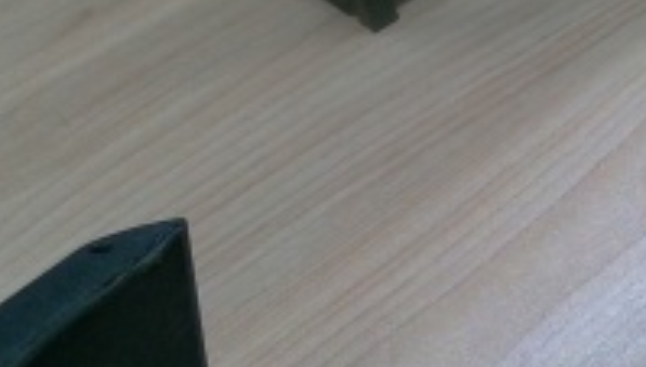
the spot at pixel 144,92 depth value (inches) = 9
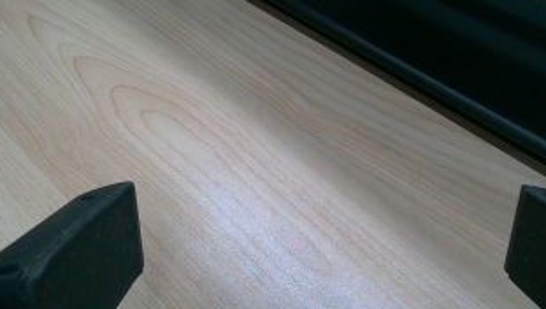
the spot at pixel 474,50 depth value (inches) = 12
